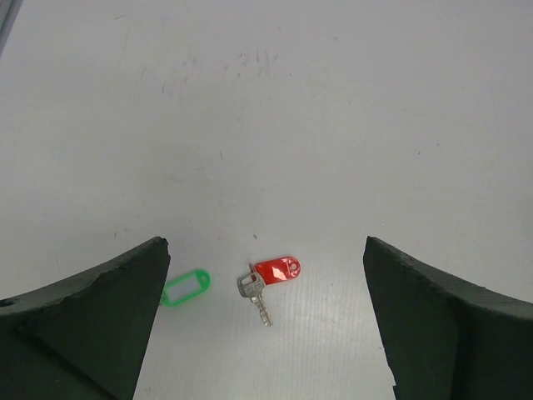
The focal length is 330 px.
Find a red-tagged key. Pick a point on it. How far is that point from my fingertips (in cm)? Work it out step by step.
Where the fingertips would meet: at (267, 242), depth ≈ 14.9 cm
Red-tagged key: at (280, 270), depth ≈ 31.7 cm
Ahead = object depth − fingertip depth = 31.7 − 14.9 = 16.8 cm
Right of the fingertips ≈ 1.3 cm
Down from the fingertips ≈ 4.7 cm
Straight-line distance = √(ahead² + right² + down²) = √(16.8² + 1.3² + 4.7²) = 17.5 cm
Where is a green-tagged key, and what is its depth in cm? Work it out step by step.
Pixel: (189, 285)
Edges: (178, 276), (189, 299)
Span in the image = √((189 − 178)² + (299 − 276)²) = 25 px
Actual span ≈ 2.4 cm
Depth = focal length × actual span / span in the image = 330 × 2.4 / 25 = 31.7 cm
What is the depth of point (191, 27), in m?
0.370
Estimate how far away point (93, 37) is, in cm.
35.3
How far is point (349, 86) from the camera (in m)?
0.377
